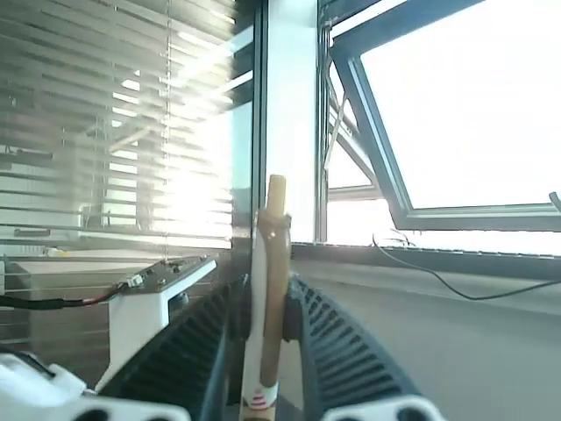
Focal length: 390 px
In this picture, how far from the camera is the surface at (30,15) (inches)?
About 22.7 in.
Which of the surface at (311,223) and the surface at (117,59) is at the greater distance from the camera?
The surface at (311,223).
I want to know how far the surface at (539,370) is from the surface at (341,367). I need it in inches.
About 17.1 in.
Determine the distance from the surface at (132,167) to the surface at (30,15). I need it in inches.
About 10.2 in.
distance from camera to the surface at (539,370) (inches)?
About 16.4 in.
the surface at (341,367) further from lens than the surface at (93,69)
Nope.
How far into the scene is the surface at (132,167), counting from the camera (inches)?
About 26.2 in.
